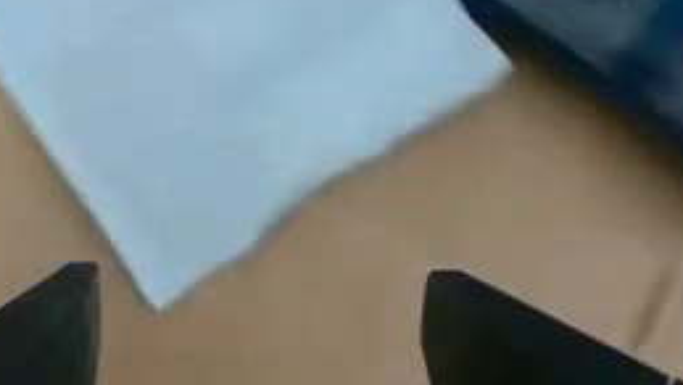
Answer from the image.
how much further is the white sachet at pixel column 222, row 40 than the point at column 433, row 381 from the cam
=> 2.6 inches.
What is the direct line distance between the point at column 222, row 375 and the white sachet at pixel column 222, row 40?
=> It's about 2.6 inches.
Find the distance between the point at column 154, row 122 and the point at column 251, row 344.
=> About 1.9 inches apart.
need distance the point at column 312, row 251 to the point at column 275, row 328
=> It comes to 0.7 inches.
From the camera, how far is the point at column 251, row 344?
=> Looks like 6.6 inches.
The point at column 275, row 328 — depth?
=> Approximately 6.7 inches.
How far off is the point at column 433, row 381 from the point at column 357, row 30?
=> I get 3.7 inches.
